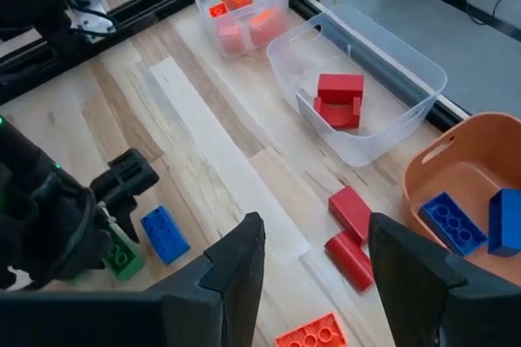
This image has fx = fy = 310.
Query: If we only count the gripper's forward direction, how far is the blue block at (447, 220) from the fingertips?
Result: 18.8 centimetres
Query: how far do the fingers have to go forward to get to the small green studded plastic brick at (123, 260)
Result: 20.8 centimetres
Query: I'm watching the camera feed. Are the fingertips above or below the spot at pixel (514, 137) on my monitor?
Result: Below
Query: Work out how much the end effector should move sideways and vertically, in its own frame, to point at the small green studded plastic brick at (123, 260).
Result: Left by 19.8 centimetres / down by 16.3 centimetres
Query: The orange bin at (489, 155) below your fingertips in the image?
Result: No
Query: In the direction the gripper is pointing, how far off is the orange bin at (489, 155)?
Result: 24.5 centimetres
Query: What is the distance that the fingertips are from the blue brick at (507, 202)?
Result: 30.4 centimetres
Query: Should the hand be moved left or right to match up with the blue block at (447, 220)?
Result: Right
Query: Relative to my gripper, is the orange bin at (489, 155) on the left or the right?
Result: Right
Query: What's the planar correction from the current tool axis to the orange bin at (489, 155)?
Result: Right by 22.5 centimetres / down by 4.6 centimetres
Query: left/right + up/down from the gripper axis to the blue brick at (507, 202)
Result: Right by 22.0 centimetres / down by 8.2 centimetres
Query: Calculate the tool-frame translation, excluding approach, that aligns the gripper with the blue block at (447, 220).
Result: Right by 15.7 centimetres / down by 9.8 centimetres
